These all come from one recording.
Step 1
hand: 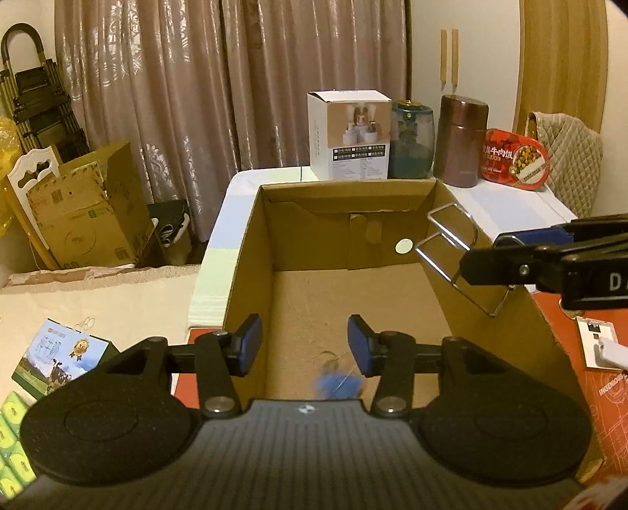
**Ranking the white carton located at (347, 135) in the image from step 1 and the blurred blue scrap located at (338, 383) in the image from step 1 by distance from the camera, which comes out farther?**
The white carton.

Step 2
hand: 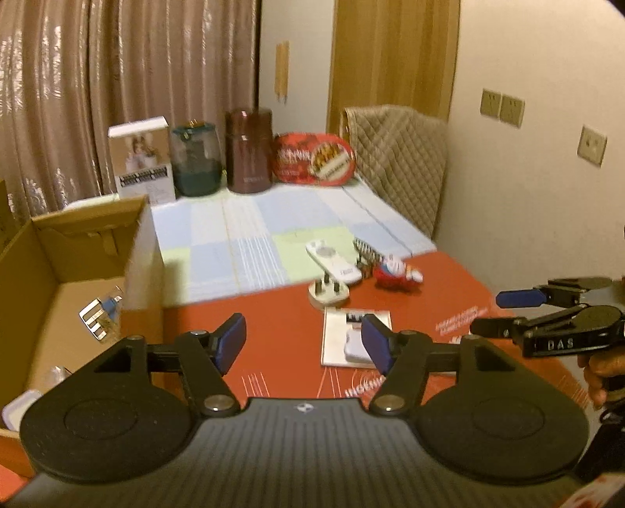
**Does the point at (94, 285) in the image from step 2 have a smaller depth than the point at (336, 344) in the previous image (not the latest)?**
No.

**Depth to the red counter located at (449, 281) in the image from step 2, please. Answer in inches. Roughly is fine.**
Approx. 17 in.

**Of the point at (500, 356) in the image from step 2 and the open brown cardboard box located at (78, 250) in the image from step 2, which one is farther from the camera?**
The open brown cardboard box located at (78, 250) in the image from step 2.

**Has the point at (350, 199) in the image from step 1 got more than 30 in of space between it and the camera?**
No.

